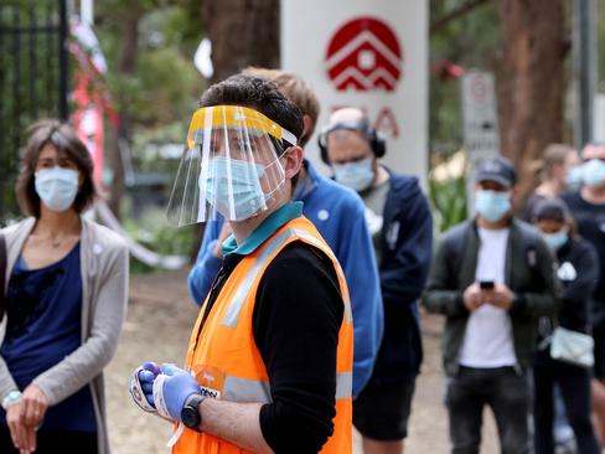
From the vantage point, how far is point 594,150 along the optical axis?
10.2 m

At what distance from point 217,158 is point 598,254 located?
6597mm

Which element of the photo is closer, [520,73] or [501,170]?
[501,170]

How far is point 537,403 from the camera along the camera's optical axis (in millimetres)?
8512

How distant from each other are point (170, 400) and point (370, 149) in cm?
302

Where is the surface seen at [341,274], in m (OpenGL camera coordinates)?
(0.09, -0.11, -3.38)

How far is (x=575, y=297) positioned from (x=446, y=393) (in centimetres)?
135

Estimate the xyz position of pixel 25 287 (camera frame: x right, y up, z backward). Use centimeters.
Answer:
(-104, -23, -542)

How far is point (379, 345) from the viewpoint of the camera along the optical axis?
229 inches

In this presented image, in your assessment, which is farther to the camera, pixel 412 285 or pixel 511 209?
pixel 511 209

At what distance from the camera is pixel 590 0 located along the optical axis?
15.9m

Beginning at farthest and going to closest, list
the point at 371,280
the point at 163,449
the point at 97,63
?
the point at 97,63
the point at 163,449
the point at 371,280

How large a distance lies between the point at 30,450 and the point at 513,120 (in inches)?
537

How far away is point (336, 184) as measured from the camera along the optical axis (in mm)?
5260

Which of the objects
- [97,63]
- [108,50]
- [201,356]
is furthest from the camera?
[108,50]

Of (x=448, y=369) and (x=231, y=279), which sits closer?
(x=231, y=279)

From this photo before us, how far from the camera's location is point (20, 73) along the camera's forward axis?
15.9 m

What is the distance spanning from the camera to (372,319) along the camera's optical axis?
5.22 metres

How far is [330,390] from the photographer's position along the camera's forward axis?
10.4 feet

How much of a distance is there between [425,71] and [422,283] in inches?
207

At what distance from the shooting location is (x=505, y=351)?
7.31 metres

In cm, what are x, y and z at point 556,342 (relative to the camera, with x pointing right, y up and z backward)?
(147, -67, -832)

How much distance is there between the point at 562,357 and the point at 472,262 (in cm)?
113
